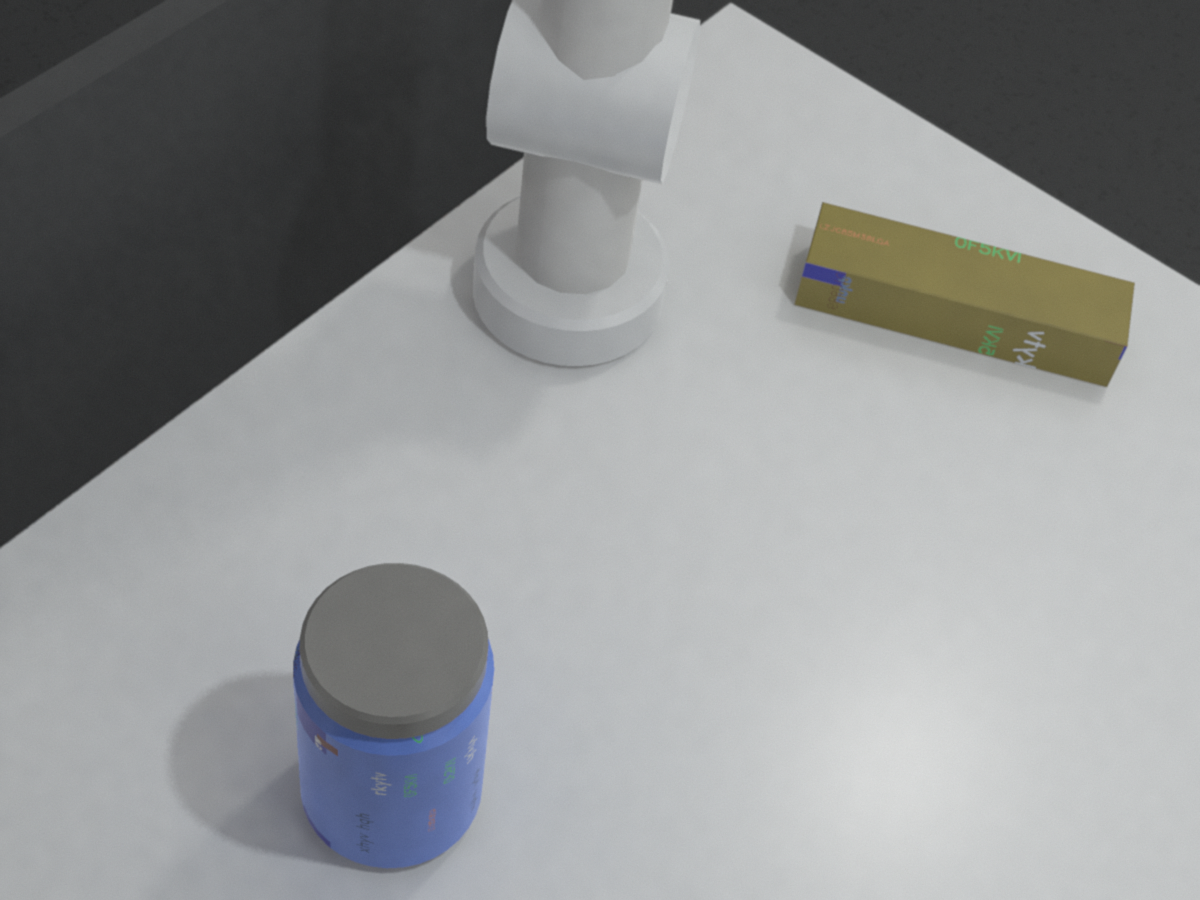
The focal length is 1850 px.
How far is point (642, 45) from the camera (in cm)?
80.6
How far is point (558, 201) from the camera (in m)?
0.88
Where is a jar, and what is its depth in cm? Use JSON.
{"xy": [392, 713], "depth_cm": 67.1}
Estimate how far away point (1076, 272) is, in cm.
96.6
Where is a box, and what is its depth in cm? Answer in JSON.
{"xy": [967, 294], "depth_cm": 94.9}
